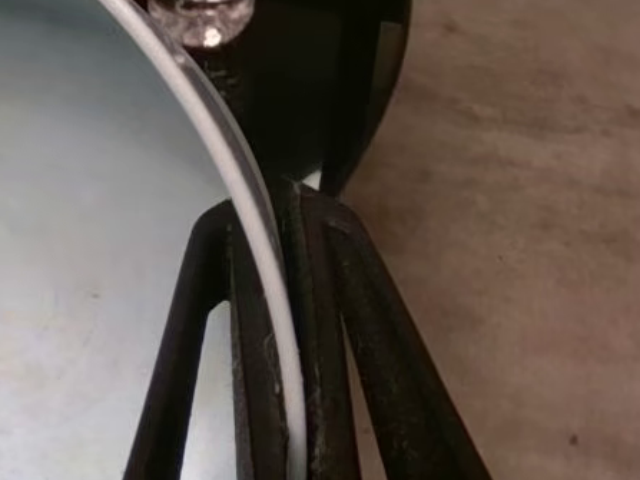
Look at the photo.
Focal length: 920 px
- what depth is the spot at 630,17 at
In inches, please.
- It's about 53.1 inches away.
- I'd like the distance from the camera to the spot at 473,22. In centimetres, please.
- About 132.7 centimetres.
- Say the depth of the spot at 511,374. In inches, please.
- Roughly 37.6 inches from the viewpoint.
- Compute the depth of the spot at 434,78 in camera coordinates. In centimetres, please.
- I'd estimate 124.5 centimetres.
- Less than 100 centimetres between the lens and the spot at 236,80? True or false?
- True.
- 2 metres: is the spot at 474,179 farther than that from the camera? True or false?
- False.
